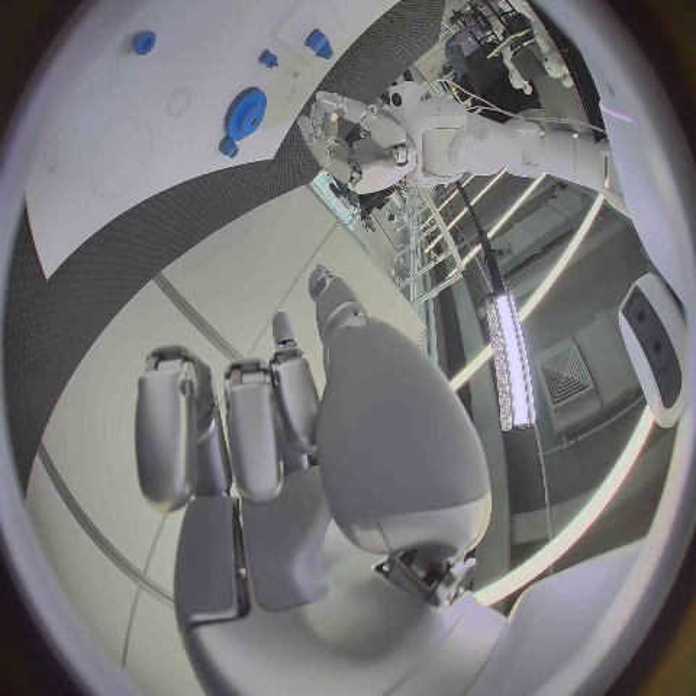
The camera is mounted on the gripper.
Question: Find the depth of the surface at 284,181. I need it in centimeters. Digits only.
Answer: 47.0

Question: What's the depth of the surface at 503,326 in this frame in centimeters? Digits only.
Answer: 49.2

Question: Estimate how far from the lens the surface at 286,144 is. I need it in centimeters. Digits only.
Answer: 31.0

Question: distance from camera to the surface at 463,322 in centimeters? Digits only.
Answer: 205.7

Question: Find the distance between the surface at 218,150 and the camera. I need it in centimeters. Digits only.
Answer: 17.4

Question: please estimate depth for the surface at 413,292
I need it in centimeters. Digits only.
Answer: 219.8

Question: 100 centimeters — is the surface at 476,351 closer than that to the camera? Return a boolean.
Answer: false

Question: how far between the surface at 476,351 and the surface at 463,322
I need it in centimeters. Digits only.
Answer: 35.8

